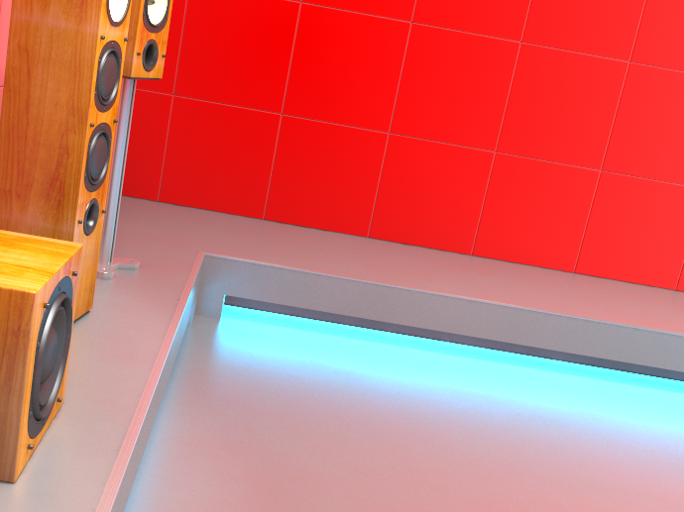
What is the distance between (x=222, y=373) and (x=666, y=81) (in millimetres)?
2509

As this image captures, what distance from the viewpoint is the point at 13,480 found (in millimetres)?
1522

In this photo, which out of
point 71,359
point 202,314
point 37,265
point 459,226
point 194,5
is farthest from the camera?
point 459,226

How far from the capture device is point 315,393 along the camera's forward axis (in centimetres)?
286

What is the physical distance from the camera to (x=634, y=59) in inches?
159

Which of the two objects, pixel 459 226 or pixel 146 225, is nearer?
pixel 146 225

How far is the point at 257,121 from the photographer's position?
4.00 m

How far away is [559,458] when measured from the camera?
275cm

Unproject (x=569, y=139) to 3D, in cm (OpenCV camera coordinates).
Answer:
(104, -54, 411)

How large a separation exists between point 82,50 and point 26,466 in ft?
3.36

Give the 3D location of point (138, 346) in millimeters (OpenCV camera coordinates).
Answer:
(-533, 236, 2272)

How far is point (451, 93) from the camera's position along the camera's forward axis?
4028 millimetres

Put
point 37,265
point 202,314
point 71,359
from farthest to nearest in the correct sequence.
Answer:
1. point 202,314
2. point 71,359
3. point 37,265

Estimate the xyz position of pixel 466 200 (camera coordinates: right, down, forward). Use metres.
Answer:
(0.58, -0.26, 4.15)

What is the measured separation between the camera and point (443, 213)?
13.6 ft

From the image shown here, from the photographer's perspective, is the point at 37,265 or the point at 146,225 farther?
the point at 146,225

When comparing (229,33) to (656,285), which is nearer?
(229,33)

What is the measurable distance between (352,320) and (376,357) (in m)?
0.34

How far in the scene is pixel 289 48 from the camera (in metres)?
3.93

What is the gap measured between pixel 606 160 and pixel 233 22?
182cm

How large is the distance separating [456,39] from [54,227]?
7.69 feet

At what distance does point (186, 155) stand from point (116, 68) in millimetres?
1791

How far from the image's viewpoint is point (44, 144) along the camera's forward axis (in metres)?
2.15
